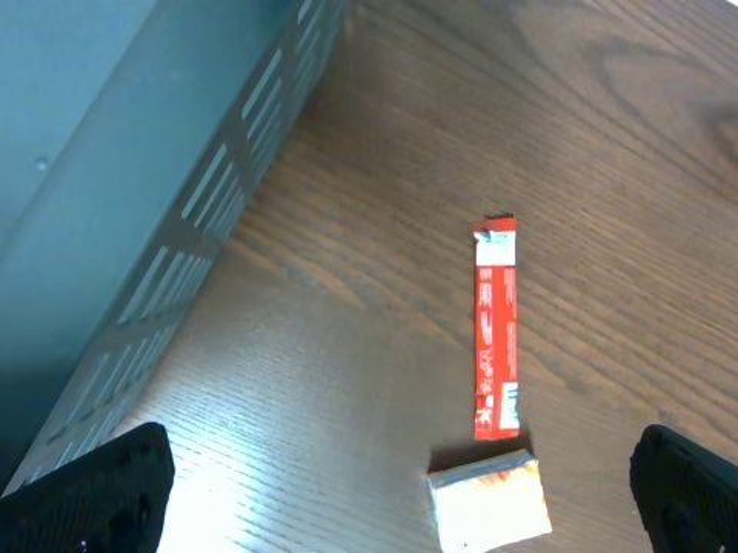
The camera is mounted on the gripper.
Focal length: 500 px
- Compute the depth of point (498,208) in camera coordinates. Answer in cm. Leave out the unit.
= 36.3
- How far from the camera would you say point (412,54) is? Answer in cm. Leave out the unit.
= 36.2
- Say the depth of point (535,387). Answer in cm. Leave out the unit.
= 35.9
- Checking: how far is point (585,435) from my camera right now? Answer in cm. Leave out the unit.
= 36.2
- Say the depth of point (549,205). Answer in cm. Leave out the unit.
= 36.8
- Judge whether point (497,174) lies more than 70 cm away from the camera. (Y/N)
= N
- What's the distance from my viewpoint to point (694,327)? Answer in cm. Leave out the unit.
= 37.7
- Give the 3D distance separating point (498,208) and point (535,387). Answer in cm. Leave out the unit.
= 13.5
